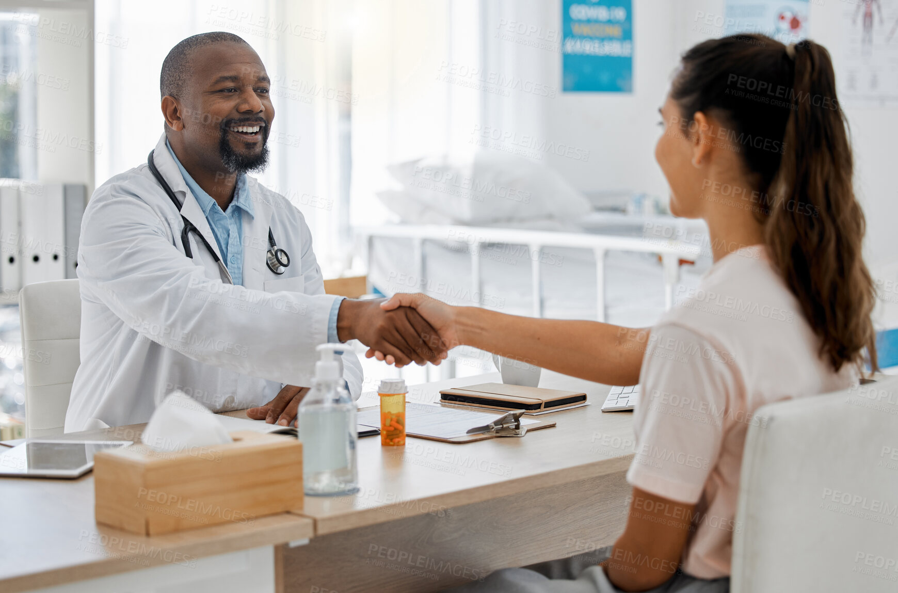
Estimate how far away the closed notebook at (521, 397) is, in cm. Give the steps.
Endpoints: (440, 390), (582, 405)
True size ≈ 27.3 cm
Apparent size = sqrt((582 - 440)^2 + (405 - 390)^2) = 143 px
Focal length ≈ 870 px
Distance = focal length * true size / apparent size = 870 * 27.3 / 143 = 166.1 cm
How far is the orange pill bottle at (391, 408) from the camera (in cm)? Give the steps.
Endpoints: (392, 379), (392, 445)
True size ≈ 10.5 cm
Apparent size = 445 - 379 = 66 px
Distance = focal length * true size / apparent size = 870 * 10.5 / 66 = 138.4 cm
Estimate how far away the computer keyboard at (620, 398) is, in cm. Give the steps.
Endpoints: (602, 411), (640, 385)
True size ≈ 8.9 cm
Apparent size = sqrt((640 - 602)^2 + (411 - 385)^2) = 46 px
Distance = focal length * true size / apparent size = 870 * 8.9 / 46 = 168.3 cm
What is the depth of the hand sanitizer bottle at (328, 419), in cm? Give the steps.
Endpoints: (325, 344), (329, 495)
True size ≈ 19.1 cm
Apparent size = sqrt((329 - 325)^2 + (495 - 344)^2) = 151 px
Distance = focal length * true size / apparent size = 870 * 19.1 / 151 = 110.0 cm
